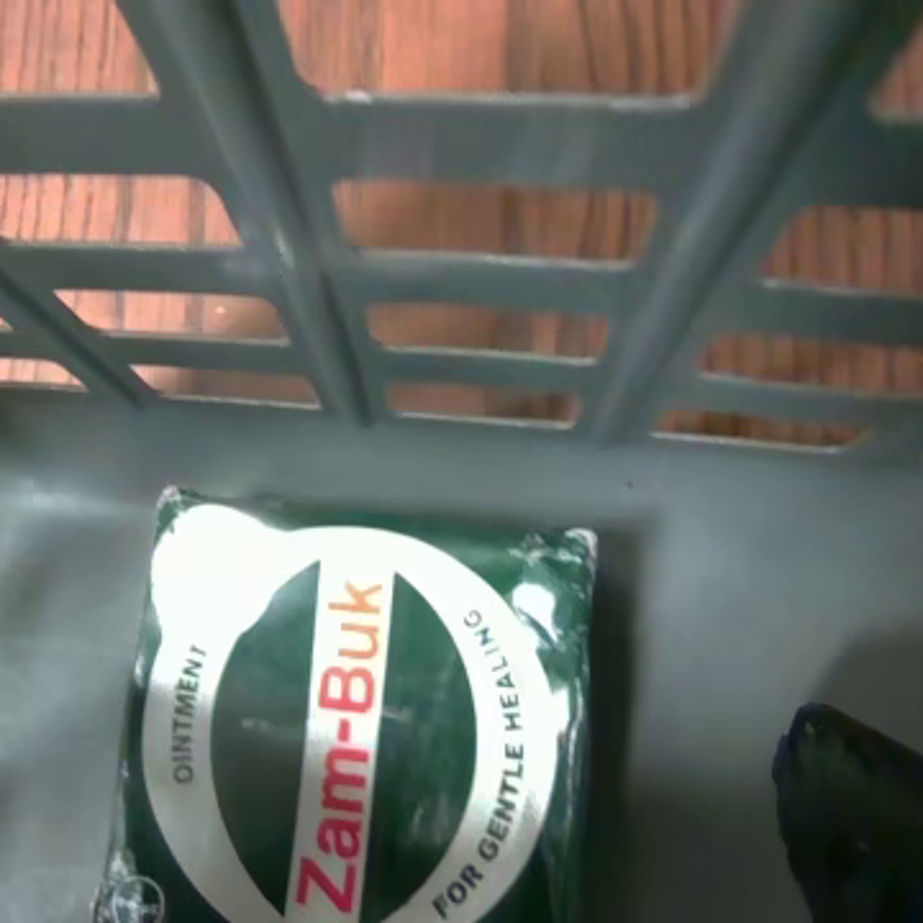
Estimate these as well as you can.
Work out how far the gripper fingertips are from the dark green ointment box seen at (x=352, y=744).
0.015 m.
